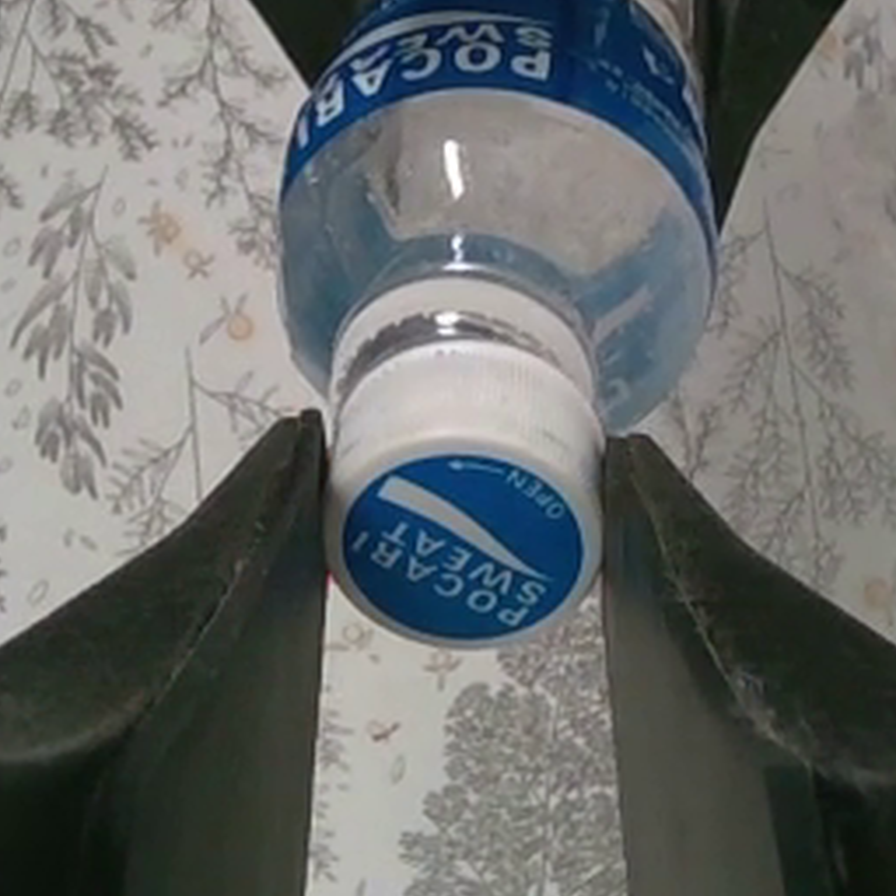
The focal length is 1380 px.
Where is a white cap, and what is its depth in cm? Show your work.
Pixel: (467, 439)
Edge pixels: (460, 646), (470, 286)
Size in the image = √((470 - 460)² + (646 - 286)²) = 360 px
Real size ≈ 3.8 cm
Distance from the camera = focal length × real size / size in the image = 1380 × 3.8 / 360 = 14.6 cm
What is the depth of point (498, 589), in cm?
13.7
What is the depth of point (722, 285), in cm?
50.3
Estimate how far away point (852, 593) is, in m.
0.469
